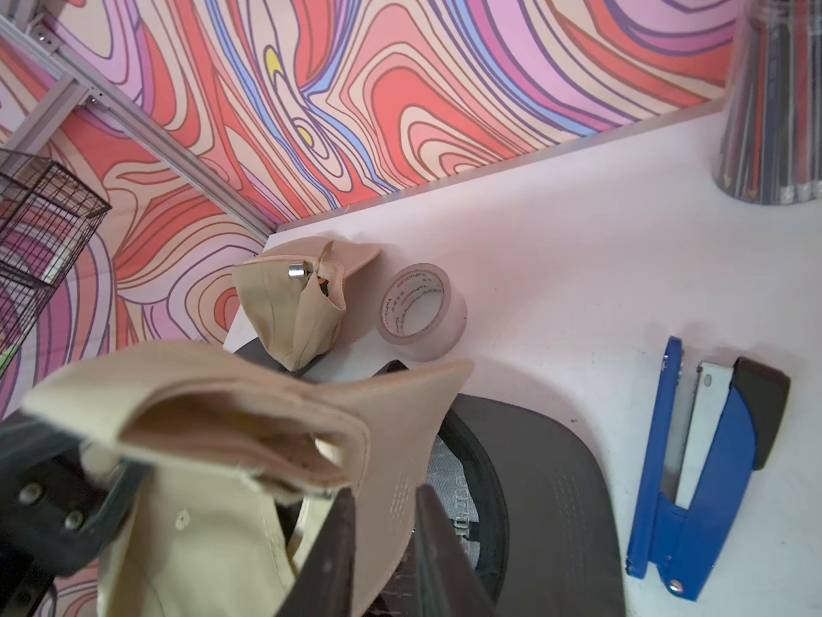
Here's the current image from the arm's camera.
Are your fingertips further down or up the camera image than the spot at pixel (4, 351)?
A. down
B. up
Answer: A
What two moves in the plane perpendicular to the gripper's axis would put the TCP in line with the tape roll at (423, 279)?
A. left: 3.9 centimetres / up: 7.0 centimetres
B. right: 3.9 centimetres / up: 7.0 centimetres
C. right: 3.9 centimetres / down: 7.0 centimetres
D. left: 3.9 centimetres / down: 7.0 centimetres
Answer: C
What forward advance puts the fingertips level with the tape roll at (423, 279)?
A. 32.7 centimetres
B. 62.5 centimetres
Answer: A
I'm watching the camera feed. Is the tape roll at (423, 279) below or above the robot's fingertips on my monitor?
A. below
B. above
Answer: B
